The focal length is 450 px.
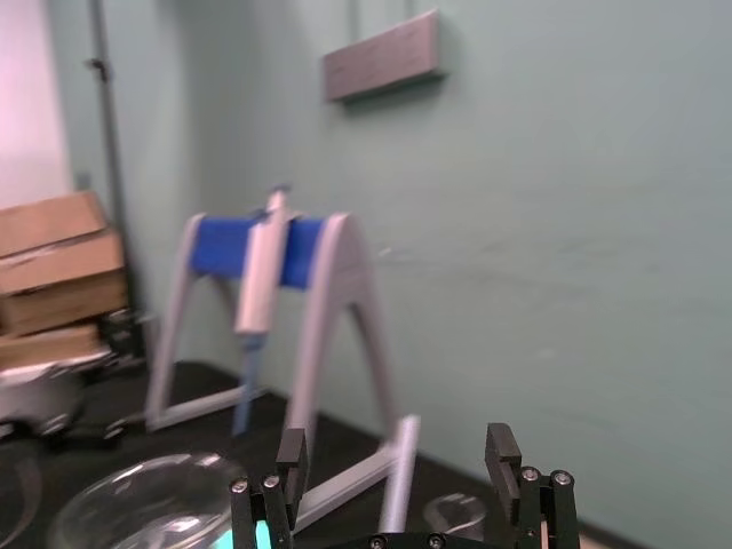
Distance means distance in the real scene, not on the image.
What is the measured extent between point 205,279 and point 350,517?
1.17m

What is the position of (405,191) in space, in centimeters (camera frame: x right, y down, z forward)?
(6.3, -16.2, 80.9)

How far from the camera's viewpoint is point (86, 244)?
5.189ft

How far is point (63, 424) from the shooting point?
345 millimetres

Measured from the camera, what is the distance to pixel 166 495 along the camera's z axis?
29.0cm

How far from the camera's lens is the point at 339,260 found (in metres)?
0.40

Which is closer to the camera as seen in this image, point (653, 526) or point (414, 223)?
point (653, 526)

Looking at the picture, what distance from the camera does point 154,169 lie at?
1.51 meters

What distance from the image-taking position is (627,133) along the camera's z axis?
562 mm

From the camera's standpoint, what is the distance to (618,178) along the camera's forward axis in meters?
0.58

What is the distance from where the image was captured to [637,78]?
0.55 m

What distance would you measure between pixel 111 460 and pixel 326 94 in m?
0.70

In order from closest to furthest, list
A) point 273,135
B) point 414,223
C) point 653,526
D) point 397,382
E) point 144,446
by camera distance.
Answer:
point 144,446
point 653,526
point 414,223
point 397,382
point 273,135

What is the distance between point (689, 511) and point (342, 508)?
467 millimetres

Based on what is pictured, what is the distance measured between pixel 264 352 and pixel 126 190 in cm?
99.3

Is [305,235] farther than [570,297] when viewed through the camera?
No

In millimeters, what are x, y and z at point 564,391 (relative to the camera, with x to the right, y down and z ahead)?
(286, 162, 662)
